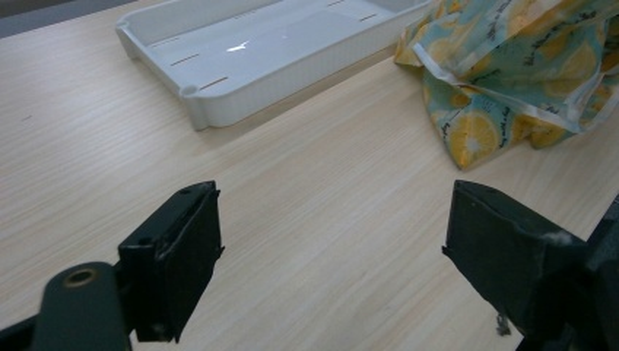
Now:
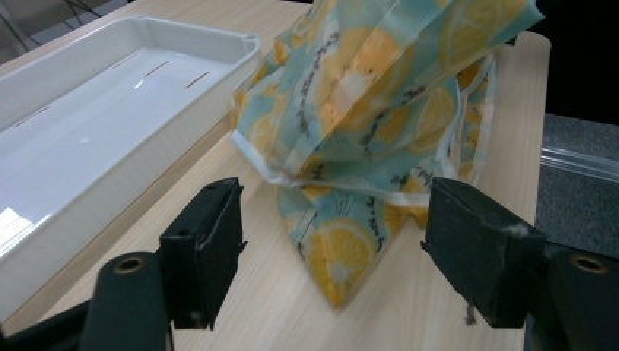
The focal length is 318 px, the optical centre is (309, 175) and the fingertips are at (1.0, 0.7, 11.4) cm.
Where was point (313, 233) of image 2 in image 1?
[462, 115]
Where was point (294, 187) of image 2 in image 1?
[455, 85]
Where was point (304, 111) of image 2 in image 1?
[496, 23]
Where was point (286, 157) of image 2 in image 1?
[463, 59]
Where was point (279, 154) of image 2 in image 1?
[457, 57]
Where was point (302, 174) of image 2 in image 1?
[467, 76]
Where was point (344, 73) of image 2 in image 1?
out of view
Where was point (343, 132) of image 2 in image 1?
[523, 36]
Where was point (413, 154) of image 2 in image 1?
[546, 94]
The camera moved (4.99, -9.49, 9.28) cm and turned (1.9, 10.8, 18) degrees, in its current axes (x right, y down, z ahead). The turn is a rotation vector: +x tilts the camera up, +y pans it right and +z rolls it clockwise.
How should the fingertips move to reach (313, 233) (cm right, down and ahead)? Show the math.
Match in image 1: (462, 115)
Lens distortion: small
Corrected for the turn = (462, 115) rotated by (-1.9, -10.8, -18) degrees = (372, 97)
Shift in y = 97 − 233 = -136 px
Pixels from centre = 97 − 175 = -78 px
Depth = (focal length × move down − pixels from centre × move ahead) ÷ shift = (318 × (-9.49) − (-78) × 9.28) ÷ (-136) = (-3017.82 − (-723.84)) ÷ (-136) = -2293.98 ÷ (-136) = 16.9 cm
Right of the camera = (x − centre x) × depth ÷ focal length = (313 − 309) × 16.9 ÷ 318 = 0.2 cm
Down from the camera = (y − centre y) × depth ÷ focal length = (233 − 175) × 16.9 ÷ 318 = 3.1 cm
Offset = (right, down, depth) − fingertips = (0.2, 3.1, 16.9) − (1.0, 0.7, 11.4) = (-0.8, 2.4, 5.5) cm
Between the fingers? no
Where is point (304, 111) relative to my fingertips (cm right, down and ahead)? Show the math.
Match in image 1: (496, 23)
Lens distortion: small
Corrected for the turn = (496, 23) rotated by (-1.9, -10.8, -18) degrees = (373, 9)
Shift in y = 9 − 111 = -102 px
Pixels from centre = 9 − 175 = -166 px
Depth = (focal length × move down − pixels from centre × move ahead) ÷ shift = (318 × (-9.49) − (-166) × 9.28) ÷ (-102) = (-3017.82 − (-1540.48)) ÷ (-102) = -1477.34 ÷ (-102) = 14.5 cm
Right of the camera = (x − centre x) × depth ÷ focal length = (304 − 309) × 14.5 ÷ 318 = -0.2 cm
Down from the camera = (y − centre y) × depth ÷ focal length = (111 − 175) × 14.5 ÷ 318 = -2.9 cm
Offset = (right, down, depth) − fingertips = (-0.2, -2.9, 14.5) − (1.0, 0.7, 11.4) = (-1.2, -3.6, 3.1) cm
Between the fingers? no
